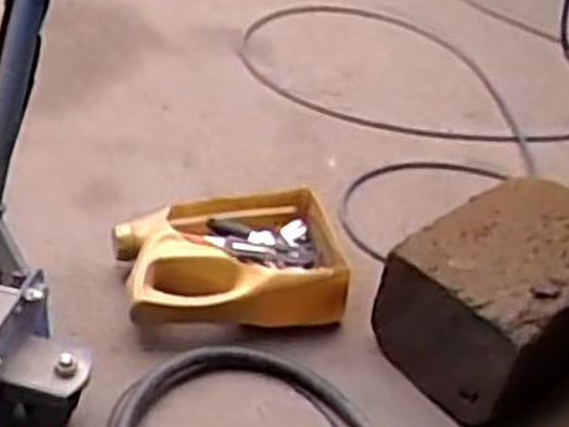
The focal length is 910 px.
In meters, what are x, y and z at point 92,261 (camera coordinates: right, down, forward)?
(-0.280, 0.069, 1.315)

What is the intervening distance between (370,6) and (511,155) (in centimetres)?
60.3

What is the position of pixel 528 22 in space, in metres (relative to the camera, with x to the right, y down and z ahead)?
(0.560, -0.437, 2.164)

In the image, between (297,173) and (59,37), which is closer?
(297,173)

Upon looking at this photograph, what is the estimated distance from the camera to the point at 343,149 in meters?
1.588

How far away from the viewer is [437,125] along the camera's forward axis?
168.3 cm

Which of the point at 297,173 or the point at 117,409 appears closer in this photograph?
the point at 117,409

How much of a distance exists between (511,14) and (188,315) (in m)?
1.360

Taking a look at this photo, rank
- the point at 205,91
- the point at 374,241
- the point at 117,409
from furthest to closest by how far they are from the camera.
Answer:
the point at 205,91
the point at 374,241
the point at 117,409

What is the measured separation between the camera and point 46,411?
1025 mm

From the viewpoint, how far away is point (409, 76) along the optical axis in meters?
1.837

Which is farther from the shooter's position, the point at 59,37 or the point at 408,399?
the point at 59,37

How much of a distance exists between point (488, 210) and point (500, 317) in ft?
0.699

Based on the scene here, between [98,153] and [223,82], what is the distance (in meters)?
0.341

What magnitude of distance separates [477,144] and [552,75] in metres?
0.323

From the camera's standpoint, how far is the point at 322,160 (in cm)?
153.9

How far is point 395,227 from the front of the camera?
1.411 m

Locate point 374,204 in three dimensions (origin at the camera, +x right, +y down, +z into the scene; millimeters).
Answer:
(142, -14, 1461)

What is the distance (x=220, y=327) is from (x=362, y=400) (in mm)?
202

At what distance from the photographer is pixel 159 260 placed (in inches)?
45.79

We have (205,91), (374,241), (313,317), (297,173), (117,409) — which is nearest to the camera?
(117,409)

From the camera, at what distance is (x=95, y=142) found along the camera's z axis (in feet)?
4.956

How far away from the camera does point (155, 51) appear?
5.910ft
